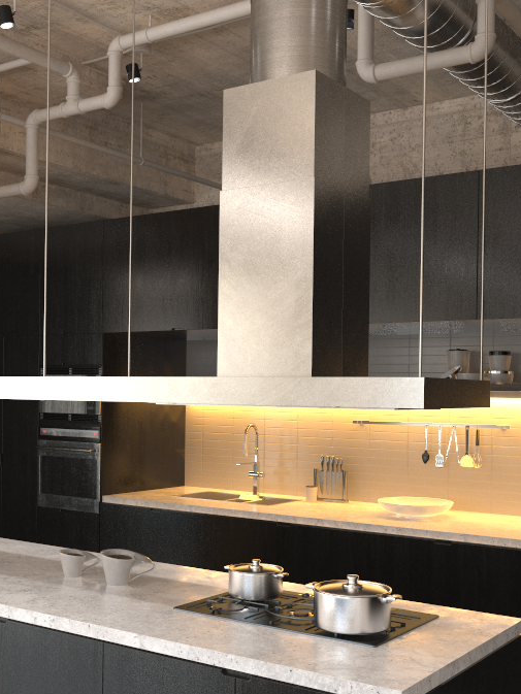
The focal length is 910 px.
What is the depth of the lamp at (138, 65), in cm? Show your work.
Edges: (142, 44), (130, 83)
Real span ~ 23.9 cm
Span in pixels = sqrt((142 - 130)**2 + (83 - 44)**2) = 41 px
Distance = focal length * real span / span in pixels = 910 * 23.9 / 41 = 530.5 cm
